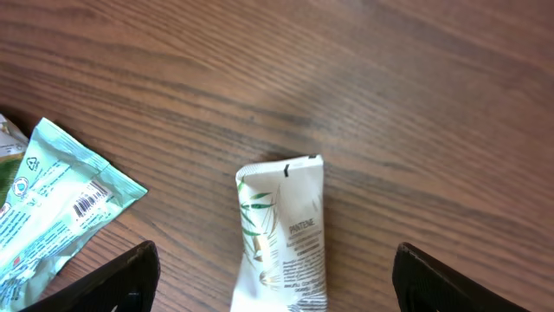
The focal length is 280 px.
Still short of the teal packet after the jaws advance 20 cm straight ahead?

no

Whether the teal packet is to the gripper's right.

no

